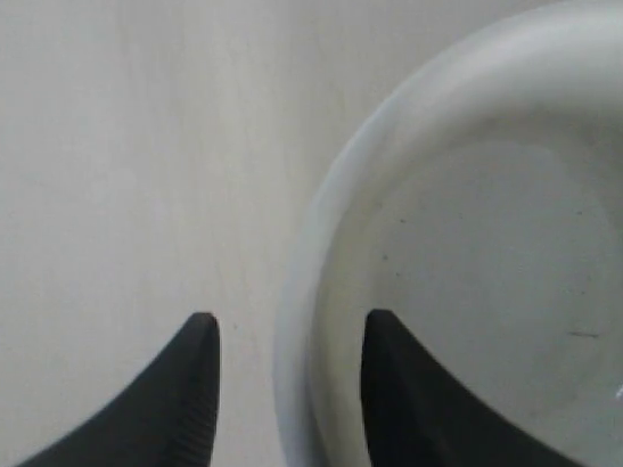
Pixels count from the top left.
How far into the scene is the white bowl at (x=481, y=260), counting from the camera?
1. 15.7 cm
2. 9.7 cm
1.
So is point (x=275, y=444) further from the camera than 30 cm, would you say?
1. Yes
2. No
2.
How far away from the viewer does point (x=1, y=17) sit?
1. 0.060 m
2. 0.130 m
2.
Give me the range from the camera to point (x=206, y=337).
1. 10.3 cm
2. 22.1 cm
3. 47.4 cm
1.
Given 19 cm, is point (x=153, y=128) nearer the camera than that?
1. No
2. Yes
2.
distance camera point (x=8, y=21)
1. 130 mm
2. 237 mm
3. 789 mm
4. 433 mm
1.
